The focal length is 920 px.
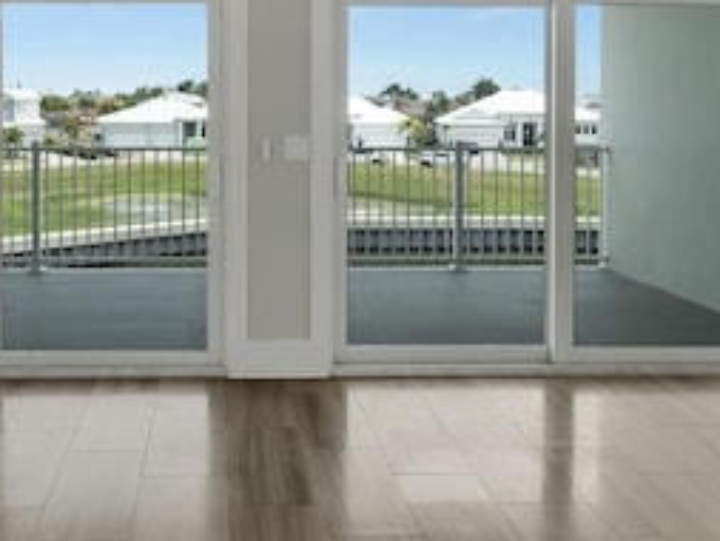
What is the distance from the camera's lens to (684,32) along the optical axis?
5102mm

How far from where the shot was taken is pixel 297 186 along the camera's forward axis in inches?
185

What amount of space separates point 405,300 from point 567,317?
95 centimetres

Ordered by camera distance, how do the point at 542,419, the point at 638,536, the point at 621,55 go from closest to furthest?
the point at 638,536, the point at 542,419, the point at 621,55

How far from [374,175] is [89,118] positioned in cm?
155

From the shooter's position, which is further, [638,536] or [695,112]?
[695,112]

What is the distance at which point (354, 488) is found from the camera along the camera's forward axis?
3371mm

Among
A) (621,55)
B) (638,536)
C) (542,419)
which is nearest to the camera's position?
(638,536)

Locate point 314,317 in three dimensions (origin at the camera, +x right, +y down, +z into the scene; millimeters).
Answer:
(-250, 229, 4779)

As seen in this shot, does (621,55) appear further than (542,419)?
Yes

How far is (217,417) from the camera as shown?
4115 mm

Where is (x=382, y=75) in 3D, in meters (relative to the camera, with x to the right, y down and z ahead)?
(0.11, -1.04, 4.88)

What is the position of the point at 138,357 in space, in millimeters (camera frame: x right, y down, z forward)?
(-1162, 445, 4744)

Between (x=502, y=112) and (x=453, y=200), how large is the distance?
60 centimetres

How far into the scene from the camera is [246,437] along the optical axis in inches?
152

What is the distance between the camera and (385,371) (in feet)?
16.0

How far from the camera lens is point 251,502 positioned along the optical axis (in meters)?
3.20

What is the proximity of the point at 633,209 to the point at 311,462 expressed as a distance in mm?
2554

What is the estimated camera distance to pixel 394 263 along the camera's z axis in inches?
210

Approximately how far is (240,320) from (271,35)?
1.46 meters

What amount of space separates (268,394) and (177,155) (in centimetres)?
131

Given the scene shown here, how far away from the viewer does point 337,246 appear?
482 centimetres
